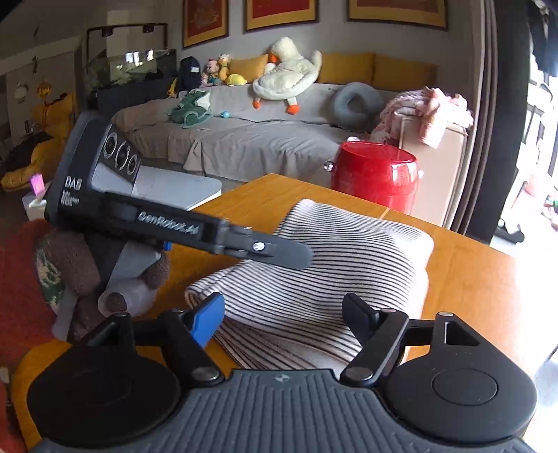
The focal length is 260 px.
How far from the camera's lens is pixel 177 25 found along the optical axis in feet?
6.547

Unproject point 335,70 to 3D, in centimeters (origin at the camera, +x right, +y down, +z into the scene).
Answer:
(36.1, -111.1, 146.4)

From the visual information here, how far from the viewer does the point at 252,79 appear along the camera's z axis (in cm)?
179.1

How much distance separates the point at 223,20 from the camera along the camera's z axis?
174.6cm

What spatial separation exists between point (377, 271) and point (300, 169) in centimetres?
95.9

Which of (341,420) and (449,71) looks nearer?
(341,420)

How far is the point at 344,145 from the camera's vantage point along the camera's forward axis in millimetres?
704

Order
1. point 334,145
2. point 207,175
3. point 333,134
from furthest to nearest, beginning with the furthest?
point 207,175, point 333,134, point 334,145

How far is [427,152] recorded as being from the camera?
0.761 meters

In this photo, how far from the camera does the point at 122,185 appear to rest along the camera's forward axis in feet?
0.605

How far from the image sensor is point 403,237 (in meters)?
0.222

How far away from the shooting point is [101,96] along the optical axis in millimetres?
1743

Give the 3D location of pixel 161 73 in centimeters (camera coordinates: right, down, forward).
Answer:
(-133.8, -182.1, 226.4)

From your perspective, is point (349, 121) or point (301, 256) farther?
point (349, 121)

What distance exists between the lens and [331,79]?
4.907 feet

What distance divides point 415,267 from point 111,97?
2.751m

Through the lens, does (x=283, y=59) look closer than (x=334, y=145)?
No

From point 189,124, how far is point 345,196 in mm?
1563

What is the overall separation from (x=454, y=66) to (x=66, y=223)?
73.25 inches

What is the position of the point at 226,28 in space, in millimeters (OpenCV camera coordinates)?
(-503, -1903, 1779)

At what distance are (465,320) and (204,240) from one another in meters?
0.275

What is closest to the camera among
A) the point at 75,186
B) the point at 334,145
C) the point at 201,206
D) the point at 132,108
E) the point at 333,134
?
the point at 75,186

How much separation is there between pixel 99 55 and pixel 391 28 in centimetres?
273.5
